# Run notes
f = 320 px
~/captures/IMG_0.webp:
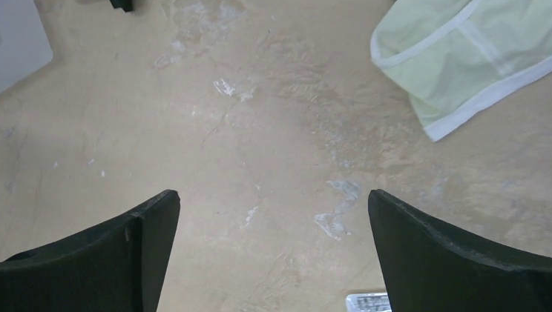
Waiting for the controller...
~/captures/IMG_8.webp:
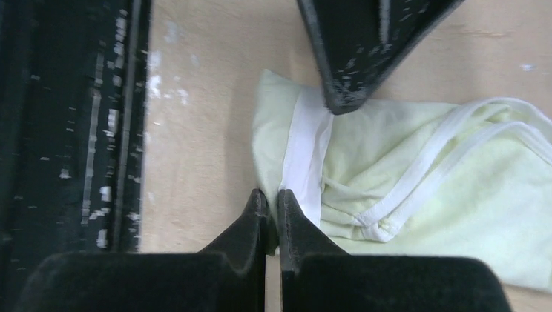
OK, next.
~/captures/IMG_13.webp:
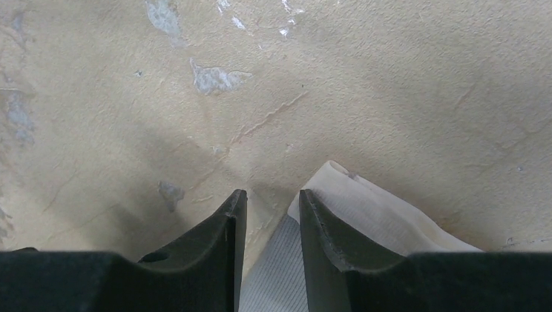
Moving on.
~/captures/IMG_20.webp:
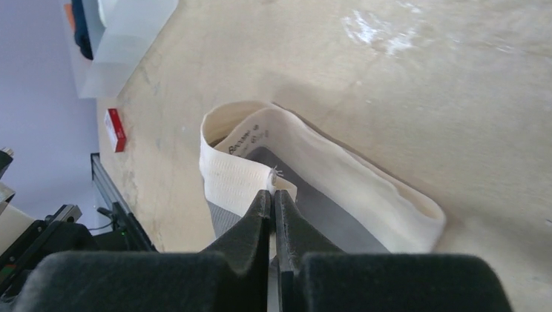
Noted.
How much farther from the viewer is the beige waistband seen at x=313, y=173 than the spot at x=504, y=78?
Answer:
Around 8.2 centimeters deeper.
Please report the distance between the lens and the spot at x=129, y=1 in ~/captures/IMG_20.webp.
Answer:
Roughly 30.9 centimeters.
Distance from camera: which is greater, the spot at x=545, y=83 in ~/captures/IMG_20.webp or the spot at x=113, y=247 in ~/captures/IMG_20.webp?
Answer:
That would be the spot at x=113, y=247 in ~/captures/IMG_20.webp.
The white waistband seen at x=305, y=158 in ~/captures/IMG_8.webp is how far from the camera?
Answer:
I'd say 15.1 centimeters.
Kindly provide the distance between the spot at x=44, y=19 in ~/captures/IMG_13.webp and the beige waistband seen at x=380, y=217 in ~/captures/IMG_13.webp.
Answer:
I'd say 19.6 centimeters.
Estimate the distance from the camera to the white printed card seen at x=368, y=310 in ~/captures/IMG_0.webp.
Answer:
It's roughly 30.1 centimeters from the lens.
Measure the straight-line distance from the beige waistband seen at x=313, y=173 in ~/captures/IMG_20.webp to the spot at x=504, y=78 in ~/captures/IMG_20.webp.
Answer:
Approximately 11.4 centimeters.
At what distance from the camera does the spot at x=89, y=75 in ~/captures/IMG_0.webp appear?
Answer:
The spot at x=89, y=75 in ~/captures/IMG_0.webp sits about 37.7 centimeters away.
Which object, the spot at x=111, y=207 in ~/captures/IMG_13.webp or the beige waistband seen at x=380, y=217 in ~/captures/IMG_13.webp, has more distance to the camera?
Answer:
The spot at x=111, y=207 in ~/captures/IMG_13.webp is more distant.
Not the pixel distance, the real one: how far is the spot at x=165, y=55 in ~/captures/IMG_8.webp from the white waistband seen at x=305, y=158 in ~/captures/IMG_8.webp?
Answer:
I get 9.4 centimeters.
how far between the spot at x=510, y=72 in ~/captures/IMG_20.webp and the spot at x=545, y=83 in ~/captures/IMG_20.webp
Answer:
roughly 1.3 centimeters
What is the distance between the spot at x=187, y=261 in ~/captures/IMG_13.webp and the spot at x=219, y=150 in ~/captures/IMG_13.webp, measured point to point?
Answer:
Somewhere around 9.7 centimeters.
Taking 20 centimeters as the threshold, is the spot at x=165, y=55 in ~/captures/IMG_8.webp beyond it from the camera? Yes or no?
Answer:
No
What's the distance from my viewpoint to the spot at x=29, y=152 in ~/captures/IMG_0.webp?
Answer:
Looks like 40.6 centimeters.
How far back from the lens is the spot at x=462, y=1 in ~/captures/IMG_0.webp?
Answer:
Estimated at 25.5 centimeters.
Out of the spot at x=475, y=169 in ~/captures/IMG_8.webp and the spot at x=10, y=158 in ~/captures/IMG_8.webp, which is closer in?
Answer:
The spot at x=10, y=158 in ~/captures/IMG_8.webp sits closer.
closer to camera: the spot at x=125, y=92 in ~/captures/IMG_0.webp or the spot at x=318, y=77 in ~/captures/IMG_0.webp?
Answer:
Closer: the spot at x=318, y=77 in ~/captures/IMG_0.webp
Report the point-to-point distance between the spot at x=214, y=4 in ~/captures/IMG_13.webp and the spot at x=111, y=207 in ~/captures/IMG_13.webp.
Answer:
About 13.4 centimeters.
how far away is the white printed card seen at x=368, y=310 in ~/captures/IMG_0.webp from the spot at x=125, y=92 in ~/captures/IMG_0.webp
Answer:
Around 34.4 centimeters, point to point.
